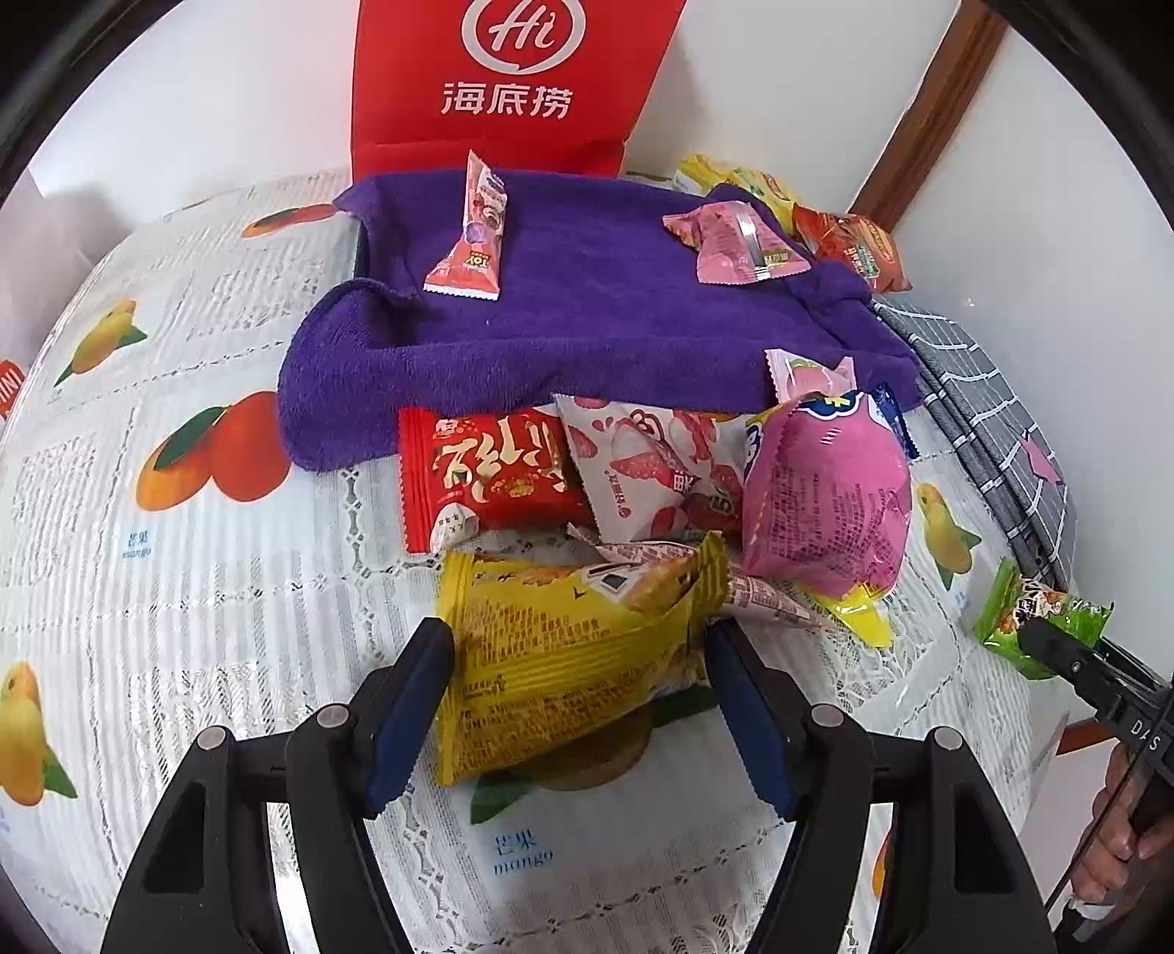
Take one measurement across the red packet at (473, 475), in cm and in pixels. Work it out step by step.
Actual span ≈ 5.6 cm
Opposite edges: (401, 482), (572, 467)
Span in the image = √((572 − 401)² + (482 − 467)²) = 172 px
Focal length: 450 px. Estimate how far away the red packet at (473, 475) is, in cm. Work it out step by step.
Depth = focal length × actual span ÷ span in the image = 450 × 5.6 ÷ 172 = 14.7 cm
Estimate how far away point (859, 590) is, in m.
0.146
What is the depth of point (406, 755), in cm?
7.5
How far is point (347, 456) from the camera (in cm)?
14.3
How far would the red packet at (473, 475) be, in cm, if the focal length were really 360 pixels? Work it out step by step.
Depth = focal length × actual span ÷ span in the image = 360 × 5.6 ÷ 172 = 11.7 cm
